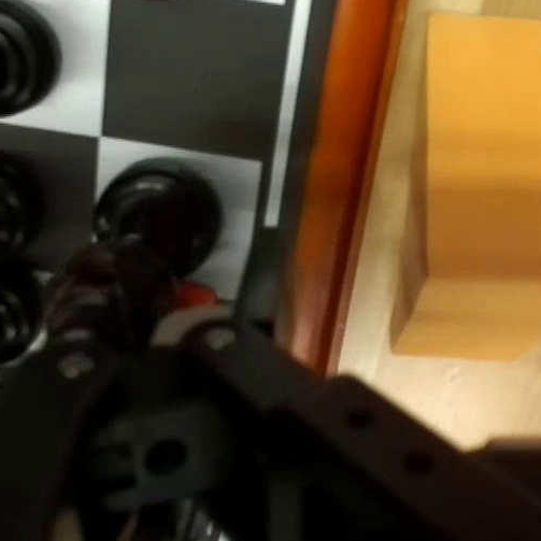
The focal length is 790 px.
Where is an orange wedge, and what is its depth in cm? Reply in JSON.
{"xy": [506, 160], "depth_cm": 18.4}
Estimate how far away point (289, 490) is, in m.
0.094
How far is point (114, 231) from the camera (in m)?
0.184
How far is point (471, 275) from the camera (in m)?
0.170
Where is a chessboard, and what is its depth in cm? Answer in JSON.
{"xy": [193, 72], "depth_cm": 19.1}
